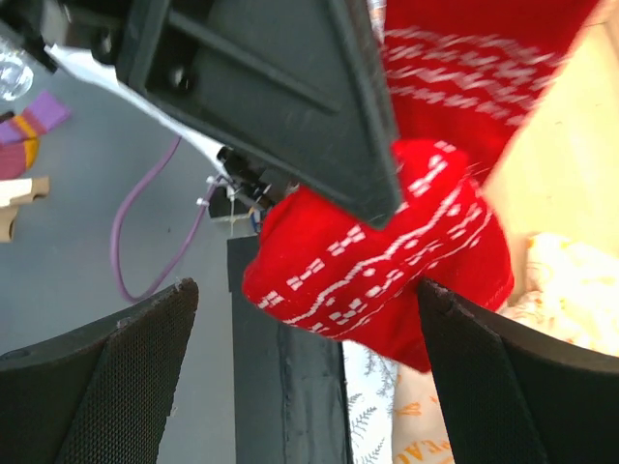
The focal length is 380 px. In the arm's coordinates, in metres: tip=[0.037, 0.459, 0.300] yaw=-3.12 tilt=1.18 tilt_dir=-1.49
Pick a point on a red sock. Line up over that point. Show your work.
Red sock: at (336, 277)
Where the gripper would land: (306, 285)
Error right in the image ≈ 0.015 m
Error up in the image ≈ -0.002 m
Image right, in the arm's axes = (cos(yaw), sin(yaw)) = (cos(-3.12), sin(-3.12)) = (-1.000, -0.022)
Image up, in the arm's axes = (-sin(yaw), cos(yaw)) = (0.022, -1.000)
Move = error right × image right + error up × image up = 0.015 × (-1.000, -0.022) + (-0.002) × (0.022, -1.000) = (-0.015, 0.002) m
New position = tip + move = (0.037, 0.459) + (-0.015, 0.002) = (0.022, 0.461) m
Distance to move = √((-0.015)² + 0.002²) = 0.015 m
Lined up before the move (within 0.02 m)? 0.015 < 0.02, so yes
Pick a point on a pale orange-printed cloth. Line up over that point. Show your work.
Pale orange-printed cloth: at (568, 304)
Where the gripper would land: (306, 285)
Error right in the image ≈ 0.201 m
Error up in the image ≈ 0.016 m (measured parallel to the ground, though from here the point appears below the landing spot)
Image right, in the arm's axes = (cos(yaw), sin(yaw)) = (cos(-3.12), sin(-3.12)) = (-1.000, -0.022)
Image up, in the arm's axes = (-sin(yaw), cos(yaw)) = (0.022, -1.000)
Move = error right × image right + error up × image up = 0.201 × (-1.000, -0.022) + 0.016 × (0.022, -1.000) = (-0.201, -0.020) m
New position = tip + move = (0.037, 0.459) + (-0.201, -0.020) = (-0.164, 0.439) m
Distance to move = √((-0.201)² + (-0.020)²) = 0.202 m
Lined up before the move (within 0.02 m)? 0.202 ≥ 0.02, so no
